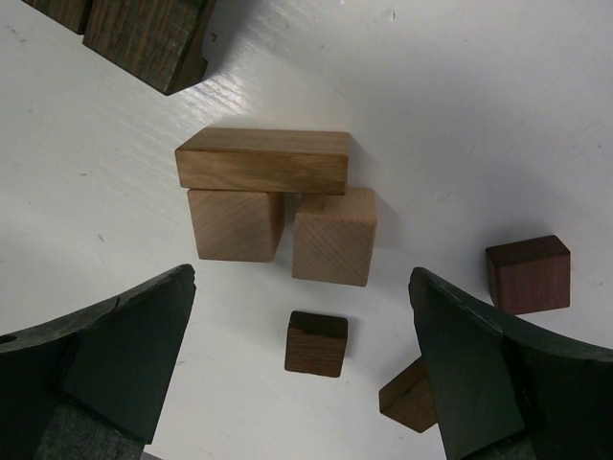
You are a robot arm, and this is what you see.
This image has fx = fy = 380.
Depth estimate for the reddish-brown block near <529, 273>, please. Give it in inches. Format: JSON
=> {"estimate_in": 6.1}
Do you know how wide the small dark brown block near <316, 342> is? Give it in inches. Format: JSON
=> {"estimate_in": 1.1}
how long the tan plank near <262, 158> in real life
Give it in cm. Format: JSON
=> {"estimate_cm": 5.9}
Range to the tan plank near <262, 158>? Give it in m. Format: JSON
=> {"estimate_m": 0.127}
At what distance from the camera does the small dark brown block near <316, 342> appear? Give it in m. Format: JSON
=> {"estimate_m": 0.187}
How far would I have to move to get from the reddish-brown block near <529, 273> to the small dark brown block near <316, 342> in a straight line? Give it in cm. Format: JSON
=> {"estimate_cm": 10.1}
